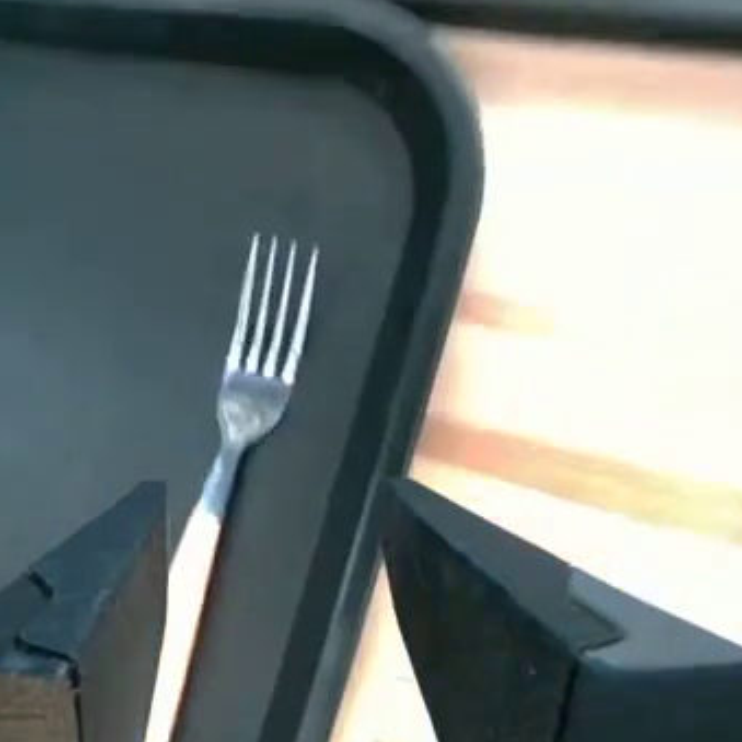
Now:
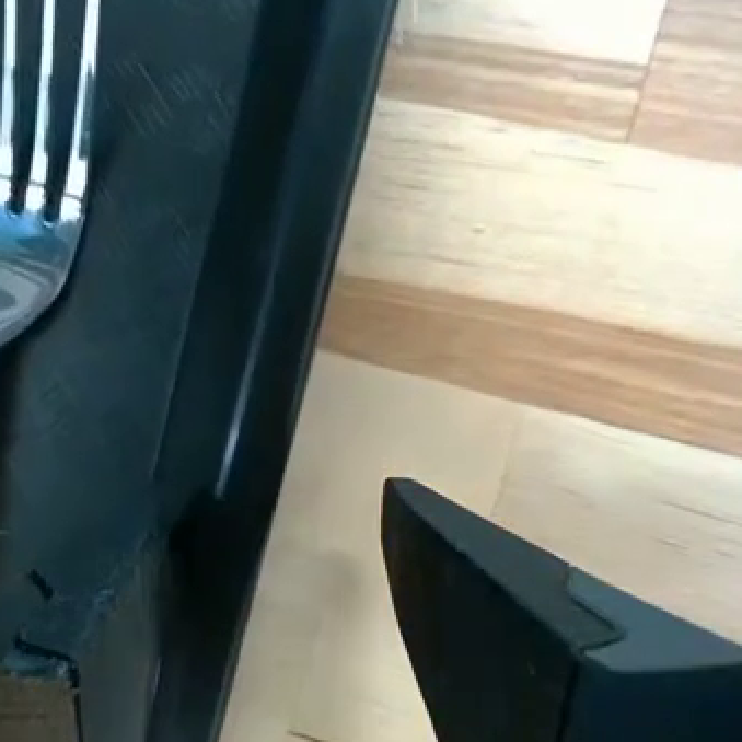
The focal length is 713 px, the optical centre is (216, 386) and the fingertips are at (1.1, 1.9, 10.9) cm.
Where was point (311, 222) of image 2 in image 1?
[415, 387]
